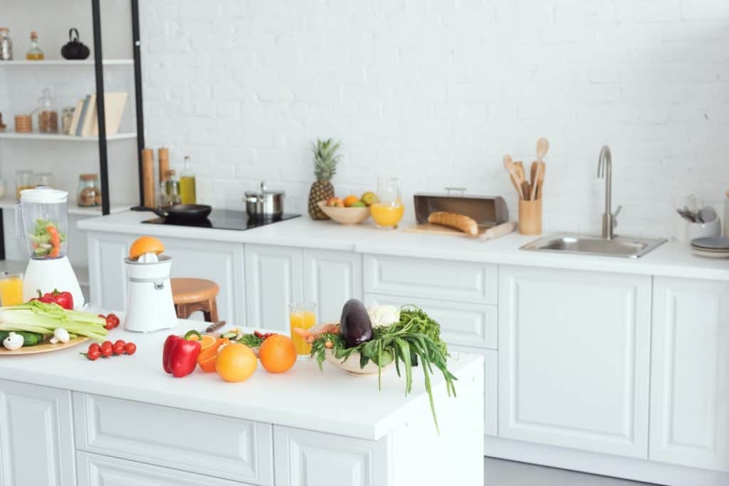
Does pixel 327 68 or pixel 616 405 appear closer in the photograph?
pixel 616 405

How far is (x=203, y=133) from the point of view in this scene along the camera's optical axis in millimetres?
5684

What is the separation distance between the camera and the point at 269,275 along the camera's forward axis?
487cm

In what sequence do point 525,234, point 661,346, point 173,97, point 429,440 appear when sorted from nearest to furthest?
1. point 429,440
2. point 661,346
3. point 525,234
4. point 173,97

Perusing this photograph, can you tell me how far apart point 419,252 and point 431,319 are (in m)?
1.72

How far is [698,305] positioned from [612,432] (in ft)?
2.15

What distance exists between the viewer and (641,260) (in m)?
4.00

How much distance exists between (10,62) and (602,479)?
3951mm

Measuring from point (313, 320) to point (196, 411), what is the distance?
0.46 m

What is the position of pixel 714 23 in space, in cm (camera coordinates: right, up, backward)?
(149, 94, -429)

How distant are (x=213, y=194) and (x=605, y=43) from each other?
238 cm

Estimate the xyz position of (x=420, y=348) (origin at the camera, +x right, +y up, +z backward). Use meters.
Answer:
(0.14, -0.26, -2.50)

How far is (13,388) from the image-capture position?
9.54 ft

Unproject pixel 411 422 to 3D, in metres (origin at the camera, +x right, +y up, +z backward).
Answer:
(0.12, -0.45, -2.50)

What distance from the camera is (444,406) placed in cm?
267

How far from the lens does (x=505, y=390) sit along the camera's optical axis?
4.31m

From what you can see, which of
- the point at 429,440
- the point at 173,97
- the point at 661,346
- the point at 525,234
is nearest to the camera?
the point at 429,440

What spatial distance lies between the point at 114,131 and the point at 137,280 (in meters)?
2.88

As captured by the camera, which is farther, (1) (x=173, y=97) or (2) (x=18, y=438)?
(1) (x=173, y=97)

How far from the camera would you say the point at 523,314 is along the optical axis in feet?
13.8

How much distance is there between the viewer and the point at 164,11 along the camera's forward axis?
567 centimetres

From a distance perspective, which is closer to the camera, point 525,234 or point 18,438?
point 18,438

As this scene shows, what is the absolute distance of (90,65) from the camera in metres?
5.87
